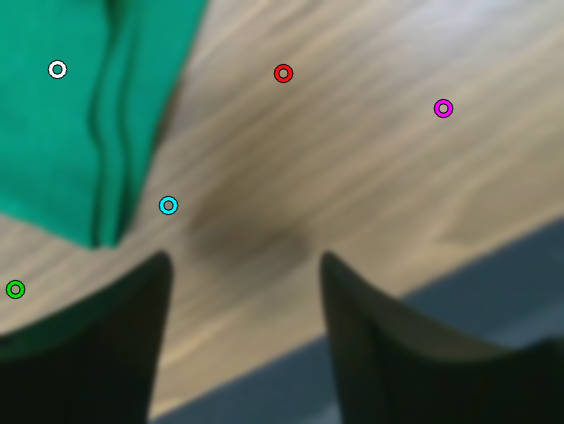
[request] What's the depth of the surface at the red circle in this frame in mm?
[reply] 133 mm
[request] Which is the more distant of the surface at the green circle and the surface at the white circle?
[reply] The surface at the green circle
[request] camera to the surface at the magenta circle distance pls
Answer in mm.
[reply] 140 mm
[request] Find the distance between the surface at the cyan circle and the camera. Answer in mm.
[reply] 154 mm
